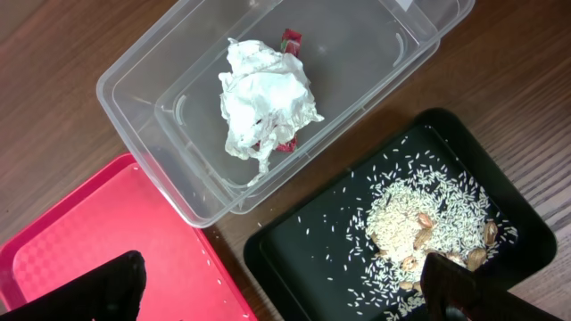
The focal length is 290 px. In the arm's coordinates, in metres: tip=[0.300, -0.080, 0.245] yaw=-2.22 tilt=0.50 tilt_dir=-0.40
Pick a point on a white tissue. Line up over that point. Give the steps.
White tissue: pixel (268, 103)
Going straight down, the gripper lands at: (312, 200)
Offset right in the picture: about -0.045 m
Offset up in the picture: about 0.108 m
Picture right, in the arm's axes = (cos(yaw), sin(yaw)) = (cos(-2.22), sin(-2.22)) = (-0.605, -0.797)
Picture up, in the arm's axes = (-sin(yaw), cos(yaw)) = (0.797, -0.605)
Move = offset right * picture right + offset up * picture up = -0.045 * (-0.605, -0.797) + 0.108 * (0.797, -0.605) = (0.113, -0.029) m
New position = tip + move = (0.300, -0.080) + (0.113, -0.029) = (0.413, -0.109) m
Distance to move = sqrt(0.113^2 + (-0.029)^2) = 0.117 m
Lined up before the move (within 0.02 m)? 0.117 >= 0.02, so no
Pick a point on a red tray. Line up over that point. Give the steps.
Red tray: pixel (116, 218)
Going straight down, the gripper lands at: (312, 200)
Offset right in the picture: about -0.262 m
Offset up in the picture: about -0.028 m
Picture right, in the arm's axes = (cos(yaw), sin(yaw)) = (cos(-2.22), sin(-2.22)) = (-0.605, -0.797)
Picture up, in the arm's axes = (-sin(yaw), cos(yaw)) = (0.797, -0.605)
Move = offset right * picture right + offset up * picture up = -0.262 * (-0.605, -0.797) + (-0.028) * (0.797, -0.605) = (0.136, 0.226) m
New position = tip + move = (0.300, -0.080) + (0.136, 0.226) = (0.436, 0.146) m
Distance to move = sqrt(0.136^2 + 0.226^2) = 0.264 m
Lined up before the move (within 0.02 m)? 0.264 >= 0.02, so no
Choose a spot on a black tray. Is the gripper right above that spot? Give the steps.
Black tray: pixel (290, 267)
Going straight down, the gripper lands at: (312, 200)
Offset right in the picture: about -0.027 m
Offset up in the picture: about -0.082 m
Picture right, in the arm's axes = (cos(yaw), sin(yaw)) = (cos(-2.22), sin(-2.22)) = (-0.605, -0.797)
Picture up, in the arm's axes = (-sin(yaw), cos(yaw)) = (0.797, -0.605)
Move = offset right * picture right + offset up * picture up = -0.027 * (-0.605, -0.797) + (-0.082) * (0.797, -0.605) = (-0.049, 0.071) m
New position = tip + move = (0.300, -0.080) + (-0.049, 0.071) = (0.251, -0.009) m
Distance to move = sqrt((-0.049)^2 + 0.071^2) = 0.086 m
Lined up (within 0.02 m)? 0.086 >= 0.02, so no
